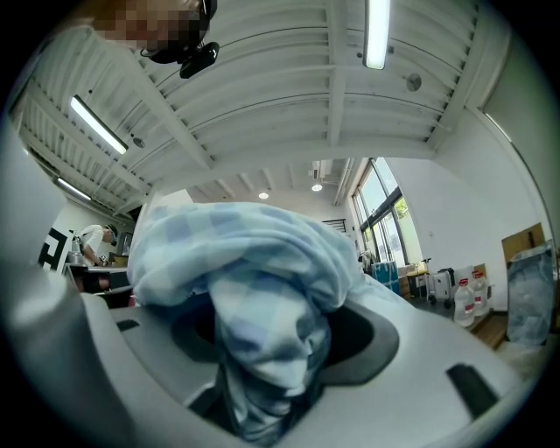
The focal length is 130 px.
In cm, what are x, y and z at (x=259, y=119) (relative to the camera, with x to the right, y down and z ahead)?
(-30.5, -133.4, 142.1)

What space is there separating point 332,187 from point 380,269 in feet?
17.650

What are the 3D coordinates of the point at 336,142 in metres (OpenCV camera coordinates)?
(0.729, -1.121, 1.579)

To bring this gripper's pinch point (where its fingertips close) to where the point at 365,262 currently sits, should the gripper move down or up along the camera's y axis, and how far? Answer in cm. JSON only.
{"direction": "down", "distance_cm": 158.9}

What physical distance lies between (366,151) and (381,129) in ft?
1.563

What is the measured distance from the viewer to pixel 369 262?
4.734m

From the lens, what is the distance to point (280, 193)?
285.23 inches

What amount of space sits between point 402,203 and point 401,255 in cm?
160.6

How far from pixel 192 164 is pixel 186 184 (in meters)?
0.357

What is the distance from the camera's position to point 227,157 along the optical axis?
192.2cm

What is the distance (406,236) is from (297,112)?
414.4 cm

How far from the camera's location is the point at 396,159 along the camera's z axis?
8.240 feet

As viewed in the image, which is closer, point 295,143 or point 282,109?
point 282,109

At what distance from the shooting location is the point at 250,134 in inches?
63.59

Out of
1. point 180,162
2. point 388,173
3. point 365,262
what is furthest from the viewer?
point 365,262

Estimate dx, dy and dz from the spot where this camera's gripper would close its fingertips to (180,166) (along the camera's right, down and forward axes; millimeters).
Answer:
(-1845, -1084, 1823)

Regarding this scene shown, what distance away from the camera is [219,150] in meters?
1.809

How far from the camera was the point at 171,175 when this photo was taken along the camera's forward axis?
2077 millimetres

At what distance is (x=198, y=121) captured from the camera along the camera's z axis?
129.5 cm

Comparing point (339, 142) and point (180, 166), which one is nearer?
point (339, 142)

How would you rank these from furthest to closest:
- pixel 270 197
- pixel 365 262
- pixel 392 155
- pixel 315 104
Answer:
pixel 270 197
pixel 365 262
pixel 392 155
pixel 315 104

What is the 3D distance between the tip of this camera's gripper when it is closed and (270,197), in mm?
7371

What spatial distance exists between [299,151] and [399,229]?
12.490ft

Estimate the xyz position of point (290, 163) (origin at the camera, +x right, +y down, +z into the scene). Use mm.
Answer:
(100, -891, 1844)

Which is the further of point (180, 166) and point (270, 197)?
point (270, 197)

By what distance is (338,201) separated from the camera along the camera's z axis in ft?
22.124

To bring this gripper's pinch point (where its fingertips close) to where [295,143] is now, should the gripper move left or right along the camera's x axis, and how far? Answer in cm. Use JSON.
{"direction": "right", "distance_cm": 18.3}
